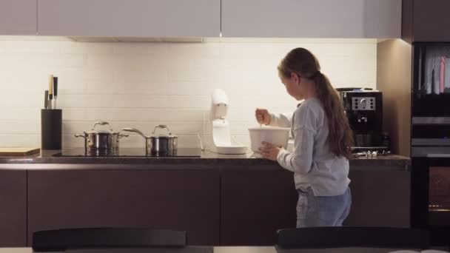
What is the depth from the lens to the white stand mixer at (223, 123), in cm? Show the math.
Edge pixels: (215, 89), (241, 154)
Physical size across the line of sight: about 39.1 cm
Apparent size = sqrt((241 - 215)^2 + (154 - 89)^2) = 70 px
Focal length: about 560 px
Depth = focal length * physical size / apparent size = 560 * 39.1 / 70 = 312.8 cm
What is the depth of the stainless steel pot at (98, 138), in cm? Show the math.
Edge pixels: (74, 135), (128, 135)
Physical size across the line of sight: about 29.6 cm
Apparent size = 128 - 74 = 54 px
Depth = focal length * physical size / apparent size = 560 * 29.6 / 54 = 307.0 cm
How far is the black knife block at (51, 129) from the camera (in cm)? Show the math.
Edge pixels: (51, 108), (51, 150)
Physical size across the line of sight: about 23.9 cm
Apparent size = 150 - 108 = 42 px
Depth = focal length * physical size / apparent size = 560 * 23.9 / 42 = 318.7 cm
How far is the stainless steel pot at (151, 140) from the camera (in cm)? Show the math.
Edge pixels: (121, 129), (176, 153)
Physical size across the line of sight: about 32.1 cm
Apparent size = sqrt((176 - 121)^2 + (153 - 129)^2) = 60 px
Depth = focal length * physical size / apparent size = 560 * 32.1 / 60 = 299.6 cm
